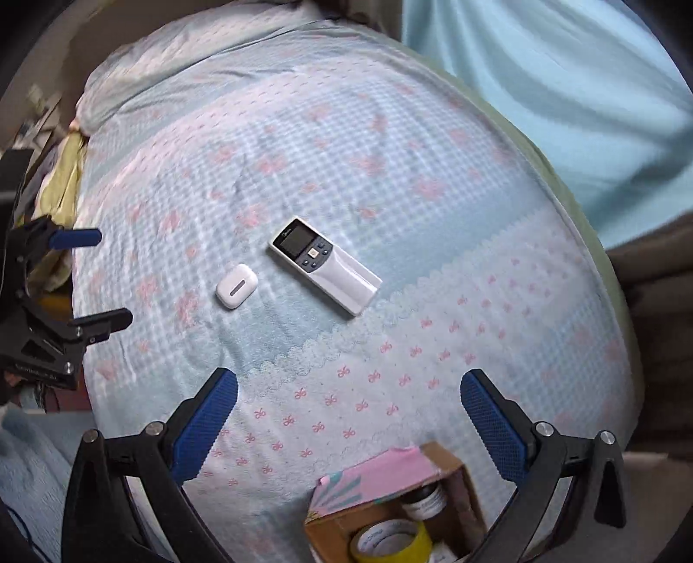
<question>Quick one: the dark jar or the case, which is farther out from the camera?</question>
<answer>The case.</answer>
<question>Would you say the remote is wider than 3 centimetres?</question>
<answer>Yep.</answer>
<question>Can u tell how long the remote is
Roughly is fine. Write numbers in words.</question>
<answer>Fourteen centimetres.</answer>
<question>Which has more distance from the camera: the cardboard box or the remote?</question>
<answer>The remote.</answer>
